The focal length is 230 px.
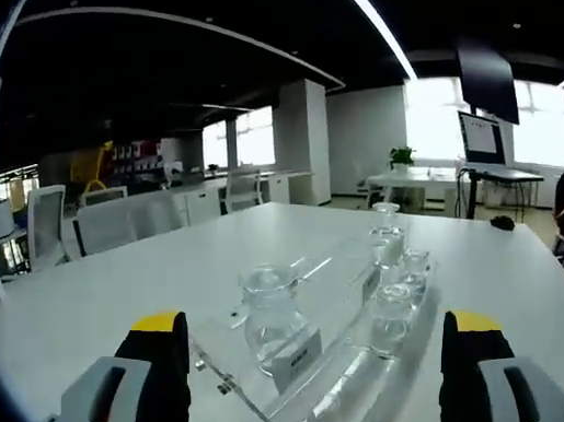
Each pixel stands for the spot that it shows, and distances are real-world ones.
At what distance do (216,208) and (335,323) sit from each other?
94.51 inches

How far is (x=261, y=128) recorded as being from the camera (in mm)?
5394

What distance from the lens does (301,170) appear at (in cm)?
441.7

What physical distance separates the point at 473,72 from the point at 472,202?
0.612 m

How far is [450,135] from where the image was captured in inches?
139.22

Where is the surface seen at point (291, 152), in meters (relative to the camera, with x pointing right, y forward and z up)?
(0.181, 4.474, 1.152)

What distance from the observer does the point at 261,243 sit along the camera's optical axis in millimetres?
665

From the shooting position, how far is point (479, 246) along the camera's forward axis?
1.420 ft

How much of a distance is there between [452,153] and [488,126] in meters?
3.852

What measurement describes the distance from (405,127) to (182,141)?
18.811 ft

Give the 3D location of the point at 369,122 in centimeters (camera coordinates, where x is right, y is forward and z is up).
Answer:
(190.8, 462.3, 196.8)

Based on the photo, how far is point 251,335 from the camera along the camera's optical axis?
13.8cm

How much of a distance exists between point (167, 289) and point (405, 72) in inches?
192.30

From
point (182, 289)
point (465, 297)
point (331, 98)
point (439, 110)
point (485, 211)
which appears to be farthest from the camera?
point (331, 98)

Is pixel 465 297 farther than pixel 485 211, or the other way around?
pixel 485 211

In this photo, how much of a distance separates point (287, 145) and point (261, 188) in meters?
1.777

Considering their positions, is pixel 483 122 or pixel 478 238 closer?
pixel 478 238

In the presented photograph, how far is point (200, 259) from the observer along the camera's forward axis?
0.565 m

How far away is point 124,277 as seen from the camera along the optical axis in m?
0.460

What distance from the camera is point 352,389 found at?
178 millimetres

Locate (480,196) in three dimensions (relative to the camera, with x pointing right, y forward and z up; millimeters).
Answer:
(3944, 3391, 266)

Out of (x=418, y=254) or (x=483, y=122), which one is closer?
(x=418, y=254)

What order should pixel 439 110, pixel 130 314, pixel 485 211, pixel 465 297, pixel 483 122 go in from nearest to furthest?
pixel 465 297 → pixel 130 314 → pixel 483 122 → pixel 485 211 → pixel 439 110
